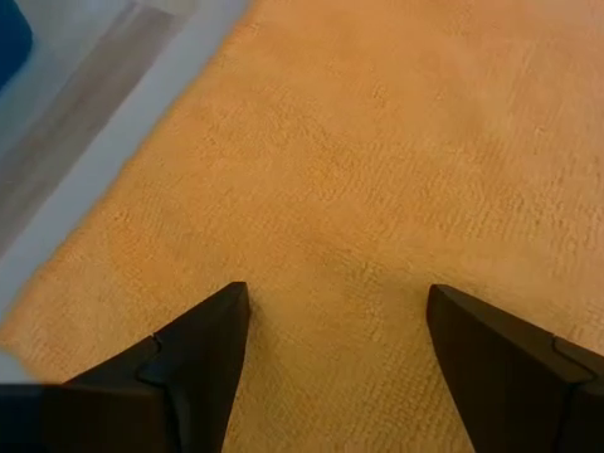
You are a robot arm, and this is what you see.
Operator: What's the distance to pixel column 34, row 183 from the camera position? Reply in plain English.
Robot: Looks like 14.2 centimeters.
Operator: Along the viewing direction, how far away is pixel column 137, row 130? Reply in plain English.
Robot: It's about 14.7 centimeters away.
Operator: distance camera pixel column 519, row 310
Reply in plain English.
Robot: 11.3 centimeters, roughly.
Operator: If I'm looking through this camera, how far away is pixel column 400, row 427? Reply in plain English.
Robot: The camera is 10.4 centimeters from pixel column 400, row 427.
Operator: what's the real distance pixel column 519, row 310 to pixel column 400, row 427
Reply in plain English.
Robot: Roughly 4.6 centimeters.
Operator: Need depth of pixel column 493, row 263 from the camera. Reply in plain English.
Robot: It's 11.8 centimeters away.
